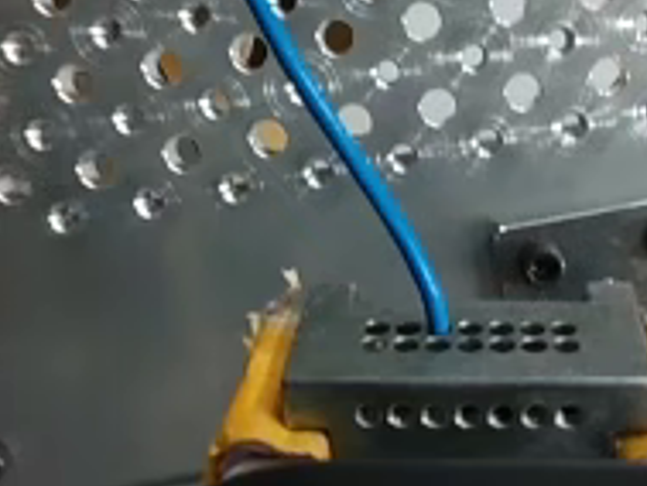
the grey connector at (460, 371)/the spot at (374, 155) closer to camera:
the grey connector at (460, 371)
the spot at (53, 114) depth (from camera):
24.5 cm
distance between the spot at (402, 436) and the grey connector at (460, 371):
0.9 cm
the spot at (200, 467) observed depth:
26.0 cm
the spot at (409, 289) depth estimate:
24.6 cm
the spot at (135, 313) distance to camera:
25.3 cm
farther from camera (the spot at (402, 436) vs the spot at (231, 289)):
the spot at (231, 289)
